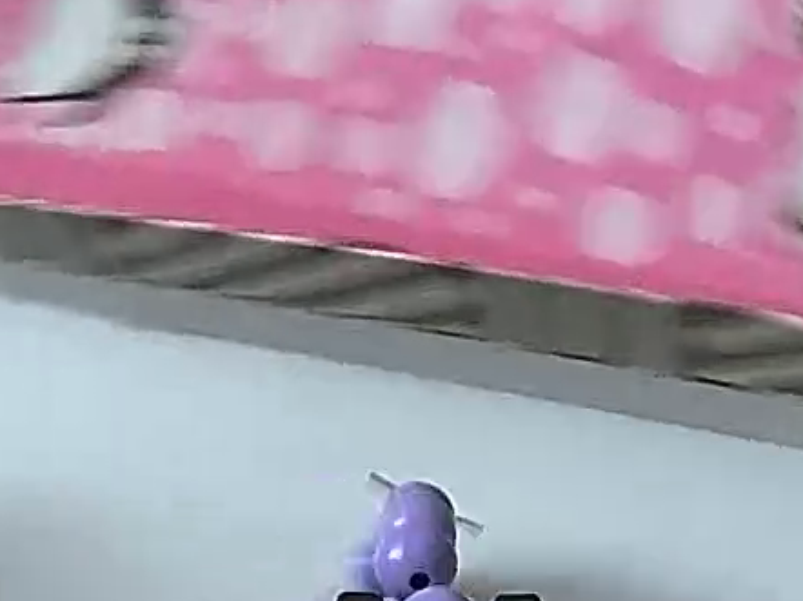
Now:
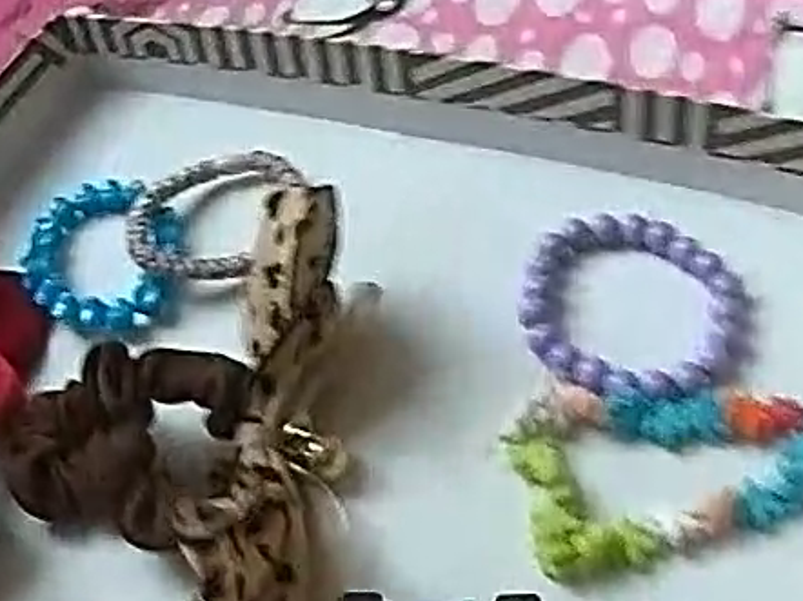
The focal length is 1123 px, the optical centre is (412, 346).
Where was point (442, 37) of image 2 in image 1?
[226, 111]
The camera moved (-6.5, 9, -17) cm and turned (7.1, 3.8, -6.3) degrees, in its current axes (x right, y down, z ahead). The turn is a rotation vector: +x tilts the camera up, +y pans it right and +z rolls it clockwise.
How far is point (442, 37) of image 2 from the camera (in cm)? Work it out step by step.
Same point in image 1: (226, 111)
Lens distortion: too large to triangulate
Depth by eye ~ 41.3 cm
